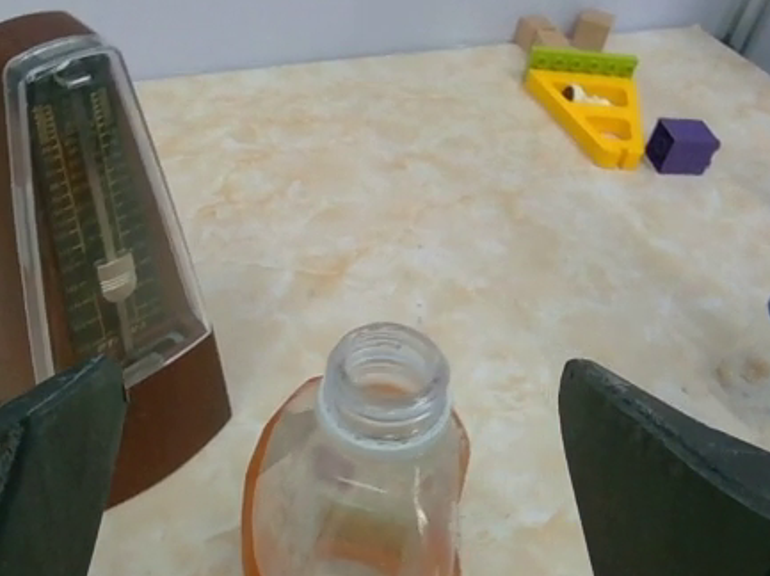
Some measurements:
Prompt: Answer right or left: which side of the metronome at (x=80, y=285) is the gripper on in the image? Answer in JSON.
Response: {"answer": "right"}

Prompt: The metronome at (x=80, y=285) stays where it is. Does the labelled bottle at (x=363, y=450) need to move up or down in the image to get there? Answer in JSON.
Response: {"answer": "up"}

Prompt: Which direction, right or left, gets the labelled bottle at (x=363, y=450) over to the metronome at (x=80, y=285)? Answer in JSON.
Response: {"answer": "left"}

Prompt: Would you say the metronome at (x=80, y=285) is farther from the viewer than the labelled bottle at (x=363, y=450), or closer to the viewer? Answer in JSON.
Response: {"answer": "farther"}

